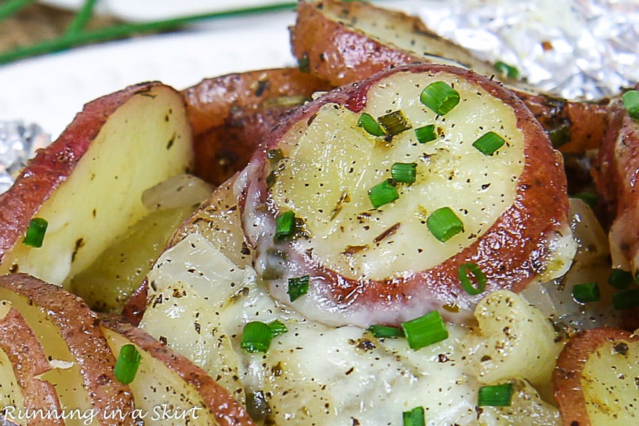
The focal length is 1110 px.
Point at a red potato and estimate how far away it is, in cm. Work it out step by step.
Location: (398, 233)
Edges: (242, 218), (564, 187)
Size in the image = sqrt((564 - 242)**2 + (218 - 187)**2) = 323 px
Real size ~ 4.7 cm
Depth = focal length * real size / size in the image = 1110 * 4.7 / 323 = 16.2 cm
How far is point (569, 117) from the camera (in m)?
0.192
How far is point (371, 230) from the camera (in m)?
0.160
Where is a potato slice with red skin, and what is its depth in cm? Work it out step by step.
Location: (438, 281)
Edges: (252, 243), (566, 205)
Size in the image = sqrt((566 - 252)**2 + (243 - 205)**2) = 316 px
Real size ~ 4.5 cm
Depth = focal length * real size / size in the image = 1110 * 4.5 / 316 = 15.8 cm
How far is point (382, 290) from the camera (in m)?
0.156
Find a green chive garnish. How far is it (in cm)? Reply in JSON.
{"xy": [425, 330], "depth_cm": 15.4}
